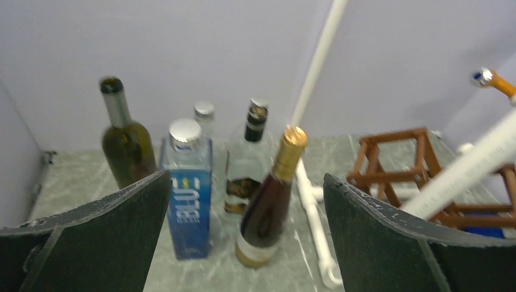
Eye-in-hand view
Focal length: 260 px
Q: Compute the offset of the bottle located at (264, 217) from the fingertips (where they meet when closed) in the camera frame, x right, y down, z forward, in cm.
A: (1.6, 8.3, 22.9)
